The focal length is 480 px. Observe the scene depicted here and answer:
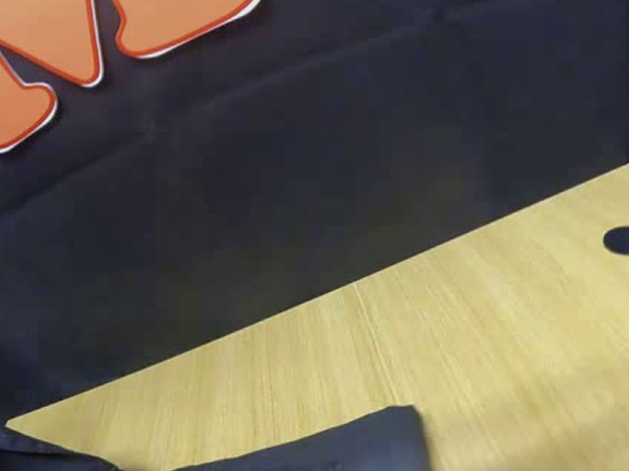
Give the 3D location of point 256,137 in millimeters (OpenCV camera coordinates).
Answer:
(-60, -121, 495)

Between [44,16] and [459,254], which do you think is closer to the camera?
[44,16]

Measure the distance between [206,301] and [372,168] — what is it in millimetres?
283

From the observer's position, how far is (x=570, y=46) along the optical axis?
47.3 centimetres

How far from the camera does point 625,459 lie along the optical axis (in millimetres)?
252

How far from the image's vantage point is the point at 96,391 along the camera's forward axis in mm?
662

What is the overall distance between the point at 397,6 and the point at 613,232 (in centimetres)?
36.6

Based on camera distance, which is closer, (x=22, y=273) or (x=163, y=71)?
(x=163, y=71)

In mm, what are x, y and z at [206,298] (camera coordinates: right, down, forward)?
(-139, 91, 591)

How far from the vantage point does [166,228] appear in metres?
0.536

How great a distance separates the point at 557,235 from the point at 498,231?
3.19 inches

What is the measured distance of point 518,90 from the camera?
0.503 m

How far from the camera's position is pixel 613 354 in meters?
0.339

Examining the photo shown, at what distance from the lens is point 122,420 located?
0.554m

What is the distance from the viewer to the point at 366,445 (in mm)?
304

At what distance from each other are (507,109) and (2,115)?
584 mm

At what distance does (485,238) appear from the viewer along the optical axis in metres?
0.570

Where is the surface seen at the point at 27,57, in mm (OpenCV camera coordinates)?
(-301, -233, 410)

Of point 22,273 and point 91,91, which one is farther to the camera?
point 22,273

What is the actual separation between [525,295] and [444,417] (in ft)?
0.580

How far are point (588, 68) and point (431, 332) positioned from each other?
0.427m
